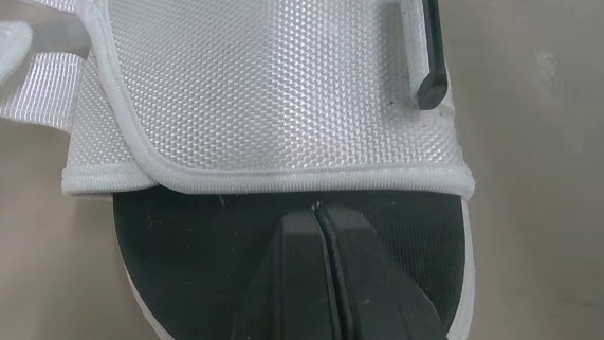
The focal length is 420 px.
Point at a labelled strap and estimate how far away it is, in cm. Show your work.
Pixel: (43, 100)
Edges: (22, 122), (37, 54)
Span in the image = √((37 - 22)² + (122 - 54)²) = 70 px
Physical span ≈ 2.4 cm
Distance = focal length × physical span / span in the image = 420 × 2.4 / 70 = 14.4 cm
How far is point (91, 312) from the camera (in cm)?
13.1
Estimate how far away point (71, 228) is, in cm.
15.2
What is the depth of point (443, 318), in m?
0.10
